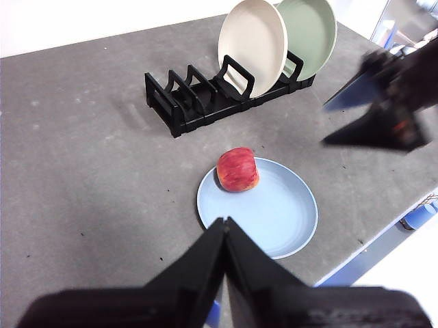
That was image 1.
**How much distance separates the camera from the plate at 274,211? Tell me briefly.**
Depth: 51.8 cm.

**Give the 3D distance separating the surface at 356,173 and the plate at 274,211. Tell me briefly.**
Around 19.9 cm, point to point.

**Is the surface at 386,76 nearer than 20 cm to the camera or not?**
Nope.

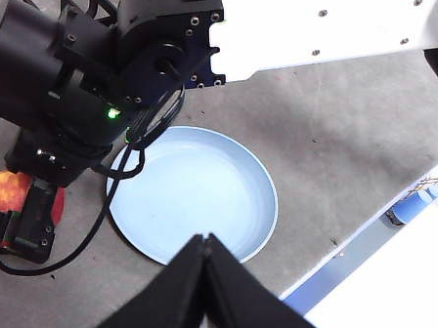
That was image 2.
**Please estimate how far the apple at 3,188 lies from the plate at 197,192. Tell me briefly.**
Around 21.5 cm, point to point.

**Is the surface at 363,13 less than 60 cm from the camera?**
Yep.

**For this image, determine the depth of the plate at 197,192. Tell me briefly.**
52.5 cm from the camera.

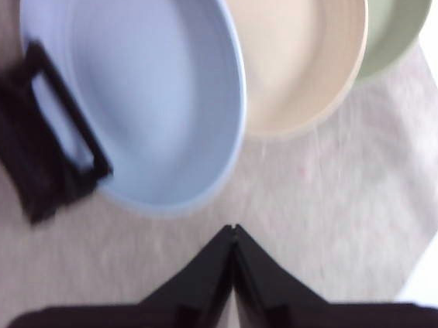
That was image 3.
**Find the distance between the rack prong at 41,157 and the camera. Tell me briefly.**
Around 27.3 cm.

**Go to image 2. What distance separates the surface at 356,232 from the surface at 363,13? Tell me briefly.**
Just about 32.7 cm.

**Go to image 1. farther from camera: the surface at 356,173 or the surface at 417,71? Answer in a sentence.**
That's the surface at 356,173.

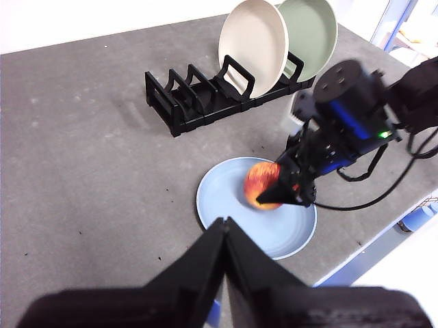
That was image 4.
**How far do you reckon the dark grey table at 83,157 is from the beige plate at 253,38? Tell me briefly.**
Best guess: 42.2 cm.

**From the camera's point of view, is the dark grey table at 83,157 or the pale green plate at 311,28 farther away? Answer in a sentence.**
The pale green plate is further.

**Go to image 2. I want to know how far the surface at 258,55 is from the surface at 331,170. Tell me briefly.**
Roughly 33.7 cm in a straight line.

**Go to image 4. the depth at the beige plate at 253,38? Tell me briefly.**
Maybe 66.7 cm.

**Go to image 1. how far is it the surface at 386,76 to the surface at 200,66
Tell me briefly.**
About 52.2 cm, straight-line.

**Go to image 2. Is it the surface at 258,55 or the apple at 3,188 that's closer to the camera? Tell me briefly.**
The surface at 258,55, I think.

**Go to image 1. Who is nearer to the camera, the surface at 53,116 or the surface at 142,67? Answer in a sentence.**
Pretty sure it's the surface at 53,116.

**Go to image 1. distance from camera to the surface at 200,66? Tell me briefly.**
78.1 cm.

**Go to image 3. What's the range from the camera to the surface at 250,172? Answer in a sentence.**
The depth is 42.3 cm.

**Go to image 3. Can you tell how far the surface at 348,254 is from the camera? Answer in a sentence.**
I'd estimate 48.3 cm.

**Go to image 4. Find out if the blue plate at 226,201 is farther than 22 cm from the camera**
Yep.

